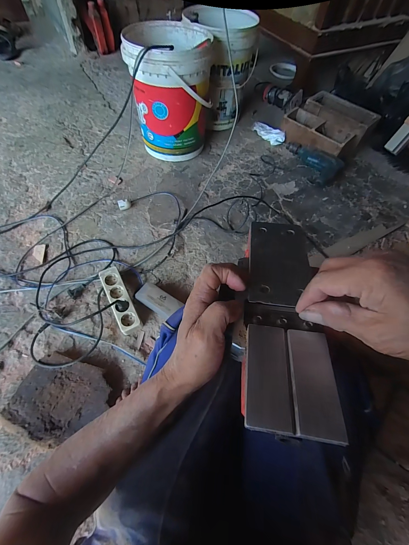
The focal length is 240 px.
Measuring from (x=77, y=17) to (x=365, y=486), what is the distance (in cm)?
245.3

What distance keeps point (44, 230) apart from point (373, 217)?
1.21m

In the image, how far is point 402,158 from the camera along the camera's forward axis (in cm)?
107.3

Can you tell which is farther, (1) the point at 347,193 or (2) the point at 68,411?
(1) the point at 347,193

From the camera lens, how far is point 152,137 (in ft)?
3.19

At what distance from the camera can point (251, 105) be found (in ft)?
4.20

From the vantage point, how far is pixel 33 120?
45.71 inches

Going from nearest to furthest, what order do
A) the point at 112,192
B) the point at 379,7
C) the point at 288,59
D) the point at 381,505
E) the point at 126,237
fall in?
the point at 381,505 → the point at 126,237 → the point at 112,192 → the point at 379,7 → the point at 288,59

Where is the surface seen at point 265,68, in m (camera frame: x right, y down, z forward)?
(0.379, -1.275, 1.502)

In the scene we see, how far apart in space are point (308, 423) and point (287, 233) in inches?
9.57

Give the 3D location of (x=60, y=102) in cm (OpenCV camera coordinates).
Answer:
(-75.4, -89.0, 125.9)

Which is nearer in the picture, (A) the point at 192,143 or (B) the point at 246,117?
(A) the point at 192,143

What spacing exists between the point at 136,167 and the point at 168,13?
4.647 feet

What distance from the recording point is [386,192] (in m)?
0.99

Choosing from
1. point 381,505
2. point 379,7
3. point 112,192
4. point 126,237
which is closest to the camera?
point 381,505

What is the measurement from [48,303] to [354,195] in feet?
3.81

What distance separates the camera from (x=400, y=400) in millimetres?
583

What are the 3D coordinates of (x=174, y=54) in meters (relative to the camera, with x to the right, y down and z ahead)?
(-0.090, -0.660, 0.727)

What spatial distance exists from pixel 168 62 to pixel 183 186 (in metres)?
0.38

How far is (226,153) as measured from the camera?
42.59 inches

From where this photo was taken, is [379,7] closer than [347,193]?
No

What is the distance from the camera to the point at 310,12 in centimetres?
106.9

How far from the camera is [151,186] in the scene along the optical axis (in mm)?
961
